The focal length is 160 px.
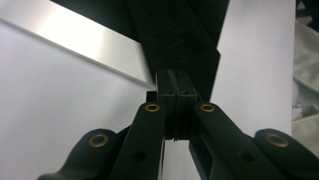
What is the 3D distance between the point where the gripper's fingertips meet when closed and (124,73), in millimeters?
37

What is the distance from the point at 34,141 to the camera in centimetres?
9.9

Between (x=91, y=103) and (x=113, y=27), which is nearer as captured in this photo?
(x=91, y=103)

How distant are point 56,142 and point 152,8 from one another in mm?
129

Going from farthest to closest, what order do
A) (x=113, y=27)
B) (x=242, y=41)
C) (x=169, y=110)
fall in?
(x=242, y=41) > (x=113, y=27) > (x=169, y=110)

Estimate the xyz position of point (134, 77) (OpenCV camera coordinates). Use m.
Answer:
(-0.019, -0.010, 0.127)

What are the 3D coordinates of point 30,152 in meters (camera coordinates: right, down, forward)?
(-0.077, 0.037, 0.097)

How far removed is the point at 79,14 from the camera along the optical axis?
0.129 metres

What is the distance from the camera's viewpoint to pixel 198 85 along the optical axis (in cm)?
13.3

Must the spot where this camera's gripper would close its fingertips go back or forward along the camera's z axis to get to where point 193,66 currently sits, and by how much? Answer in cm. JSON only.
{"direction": "forward", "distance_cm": 2.9}

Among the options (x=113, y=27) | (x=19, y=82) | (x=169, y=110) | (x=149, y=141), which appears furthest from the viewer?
(x=113, y=27)

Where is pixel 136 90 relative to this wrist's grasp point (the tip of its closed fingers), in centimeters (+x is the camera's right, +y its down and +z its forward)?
(-2.2, 0.5, 1.7)

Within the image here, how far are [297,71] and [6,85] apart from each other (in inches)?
12.12

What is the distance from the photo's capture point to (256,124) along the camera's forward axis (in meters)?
0.146

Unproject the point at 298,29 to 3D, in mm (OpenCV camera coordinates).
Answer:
(195, -85, 227)

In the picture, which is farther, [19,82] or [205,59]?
[205,59]

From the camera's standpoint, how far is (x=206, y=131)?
6.2 centimetres

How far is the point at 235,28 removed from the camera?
17.1cm

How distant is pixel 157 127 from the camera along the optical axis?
6.2 cm

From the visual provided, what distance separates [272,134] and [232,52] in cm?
11.8

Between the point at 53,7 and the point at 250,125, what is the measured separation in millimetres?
190

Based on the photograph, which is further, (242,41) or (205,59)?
(242,41)

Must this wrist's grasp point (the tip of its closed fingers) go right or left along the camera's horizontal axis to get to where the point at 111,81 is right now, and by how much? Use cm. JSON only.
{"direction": "left", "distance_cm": 4.0}

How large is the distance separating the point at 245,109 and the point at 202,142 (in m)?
0.098

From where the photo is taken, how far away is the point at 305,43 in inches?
8.95

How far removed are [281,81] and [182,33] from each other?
0.386ft

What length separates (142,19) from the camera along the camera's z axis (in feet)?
0.448
